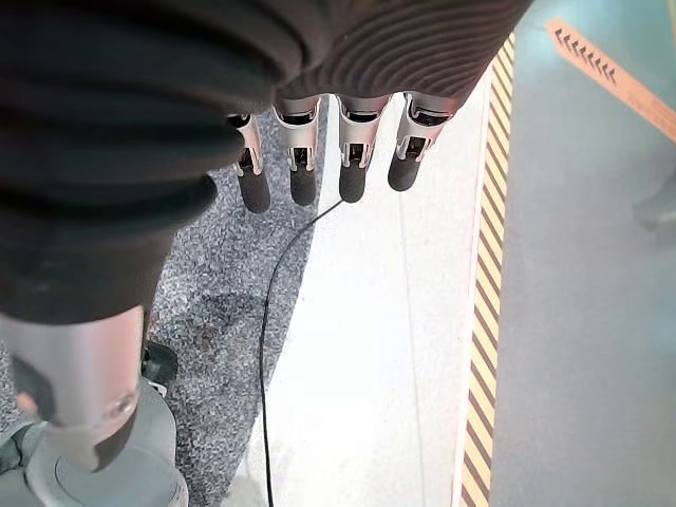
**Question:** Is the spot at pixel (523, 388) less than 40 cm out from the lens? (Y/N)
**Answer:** N

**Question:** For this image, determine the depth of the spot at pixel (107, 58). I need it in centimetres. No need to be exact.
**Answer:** Looks like 4 cm.

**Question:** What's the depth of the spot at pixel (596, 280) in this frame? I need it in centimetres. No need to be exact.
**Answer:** The camera is 104 cm from the spot at pixel (596, 280).

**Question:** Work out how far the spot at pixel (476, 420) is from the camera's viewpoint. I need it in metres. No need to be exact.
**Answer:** Close to 0.76 m.

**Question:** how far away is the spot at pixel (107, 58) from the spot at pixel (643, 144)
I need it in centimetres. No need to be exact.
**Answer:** approx 187 cm

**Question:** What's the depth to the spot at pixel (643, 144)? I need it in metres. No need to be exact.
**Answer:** 1.32 m.

